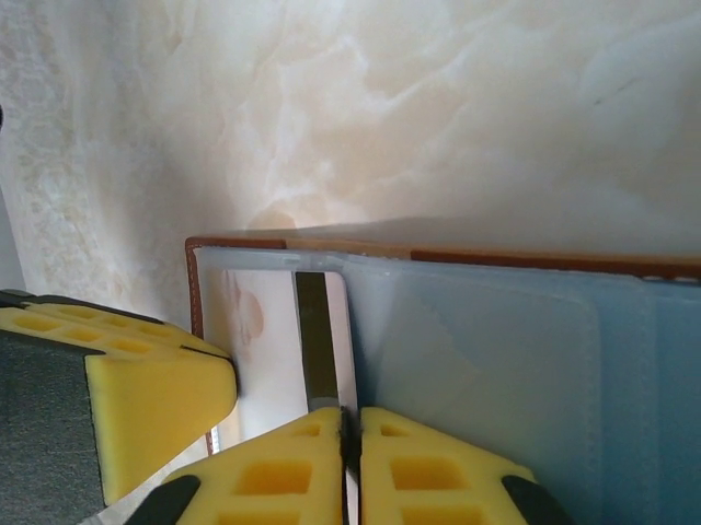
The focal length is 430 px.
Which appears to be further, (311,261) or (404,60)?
(311,261)

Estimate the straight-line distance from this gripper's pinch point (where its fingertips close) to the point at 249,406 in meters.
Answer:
0.049

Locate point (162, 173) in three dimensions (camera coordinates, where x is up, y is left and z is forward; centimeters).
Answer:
(3.5, 7.1, 16.1)

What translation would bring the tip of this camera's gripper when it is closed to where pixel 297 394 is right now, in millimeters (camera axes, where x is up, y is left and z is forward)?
(3, 14, 15)

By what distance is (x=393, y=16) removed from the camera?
0.252 feet

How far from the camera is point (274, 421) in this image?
119 mm

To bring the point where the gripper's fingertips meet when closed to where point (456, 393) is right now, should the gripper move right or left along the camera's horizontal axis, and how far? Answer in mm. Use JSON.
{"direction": "right", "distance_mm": 19}

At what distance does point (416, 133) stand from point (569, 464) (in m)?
0.060

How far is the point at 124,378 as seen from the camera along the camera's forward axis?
3.94 inches

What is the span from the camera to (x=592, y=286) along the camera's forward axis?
0.059 meters

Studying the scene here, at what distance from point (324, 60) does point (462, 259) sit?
52 mm

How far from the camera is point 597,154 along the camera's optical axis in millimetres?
59

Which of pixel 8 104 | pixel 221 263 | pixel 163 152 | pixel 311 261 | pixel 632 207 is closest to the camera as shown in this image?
pixel 632 207

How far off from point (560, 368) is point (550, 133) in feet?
0.114

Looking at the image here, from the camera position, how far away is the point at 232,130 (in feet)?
0.398

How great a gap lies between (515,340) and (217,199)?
0.101 meters

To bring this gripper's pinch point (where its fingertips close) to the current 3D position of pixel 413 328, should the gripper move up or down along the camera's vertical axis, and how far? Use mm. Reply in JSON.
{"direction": "up", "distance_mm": 23}

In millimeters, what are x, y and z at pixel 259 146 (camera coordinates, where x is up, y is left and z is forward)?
(32, 24, 114)

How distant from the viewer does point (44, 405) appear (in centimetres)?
9.6

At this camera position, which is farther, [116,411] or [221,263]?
[221,263]

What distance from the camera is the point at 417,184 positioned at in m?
0.080

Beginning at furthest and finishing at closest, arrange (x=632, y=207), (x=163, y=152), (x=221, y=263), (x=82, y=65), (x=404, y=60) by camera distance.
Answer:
(x=82, y=65) > (x=163, y=152) > (x=221, y=263) > (x=404, y=60) > (x=632, y=207)

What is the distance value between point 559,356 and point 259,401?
88 mm

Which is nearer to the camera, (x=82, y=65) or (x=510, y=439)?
(x=510, y=439)

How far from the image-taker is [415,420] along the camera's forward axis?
8.7 centimetres

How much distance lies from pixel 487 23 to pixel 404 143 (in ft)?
0.078

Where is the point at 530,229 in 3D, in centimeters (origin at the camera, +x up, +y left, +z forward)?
(0.6, -2.8, 6.7)
